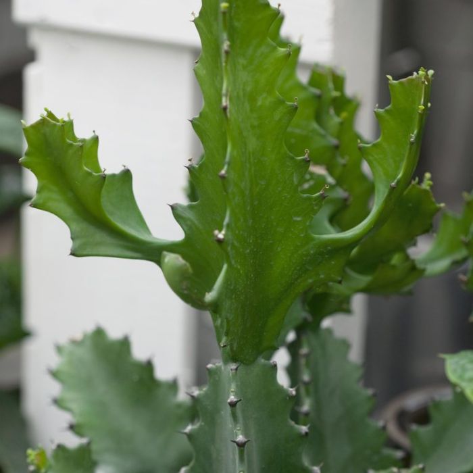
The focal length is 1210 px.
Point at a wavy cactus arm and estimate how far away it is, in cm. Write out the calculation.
Pixel: (394, 150)
Edge pixels: (355, 242), (422, 70)
Apparent size = √((422 − 355)² + (242 − 70)²) = 185 px
Actual size ≈ 12.0 cm
Depth = focal length × actual size / apparent size = 1210 × 12.0 / 185 = 78.5 cm
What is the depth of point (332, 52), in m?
1.164
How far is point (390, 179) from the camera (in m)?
0.794
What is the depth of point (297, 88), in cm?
93.6
